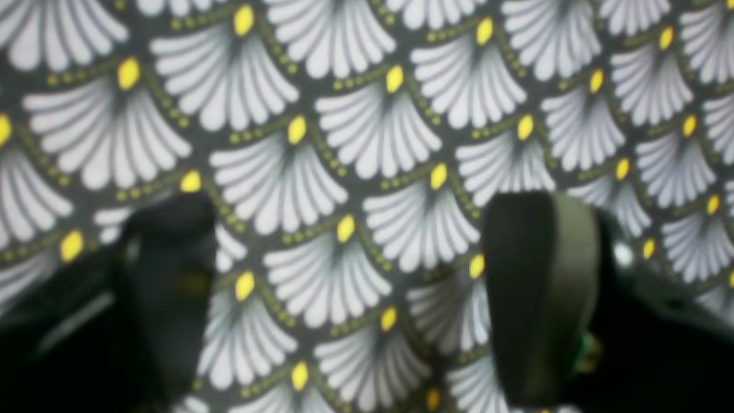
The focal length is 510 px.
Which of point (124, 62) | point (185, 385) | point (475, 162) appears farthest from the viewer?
point (475, 162)

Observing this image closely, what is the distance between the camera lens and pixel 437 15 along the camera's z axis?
5.18 inches

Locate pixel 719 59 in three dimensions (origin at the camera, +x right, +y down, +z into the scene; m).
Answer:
(0.105, -0.043, 0.157)

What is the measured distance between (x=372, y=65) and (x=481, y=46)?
0.03m

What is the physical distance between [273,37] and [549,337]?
0.286 ft

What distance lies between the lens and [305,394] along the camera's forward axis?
123mm

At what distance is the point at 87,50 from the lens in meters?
0.11

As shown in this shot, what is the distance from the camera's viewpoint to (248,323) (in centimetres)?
11.9

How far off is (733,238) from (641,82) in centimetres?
6.1

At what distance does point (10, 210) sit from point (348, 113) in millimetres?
77

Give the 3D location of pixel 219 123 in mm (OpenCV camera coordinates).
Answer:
(-33, -18, 116)

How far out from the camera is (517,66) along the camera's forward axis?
5.42 inches

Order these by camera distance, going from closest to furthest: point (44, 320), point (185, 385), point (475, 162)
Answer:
point (44, 320), point (185, 385), point (475, 162)

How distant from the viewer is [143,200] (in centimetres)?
11.1

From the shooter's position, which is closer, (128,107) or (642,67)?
(128,107)

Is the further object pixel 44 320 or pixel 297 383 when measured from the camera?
pixel 297 383

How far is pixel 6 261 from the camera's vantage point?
4.09 inches

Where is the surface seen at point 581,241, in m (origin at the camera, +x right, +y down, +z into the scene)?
(0.033, 0.005, 0.078)

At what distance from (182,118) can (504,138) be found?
8.1 cm

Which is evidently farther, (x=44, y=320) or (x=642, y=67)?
(x=642, y=67)

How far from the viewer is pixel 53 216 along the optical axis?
106 millimetres

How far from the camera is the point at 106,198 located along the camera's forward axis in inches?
4.30
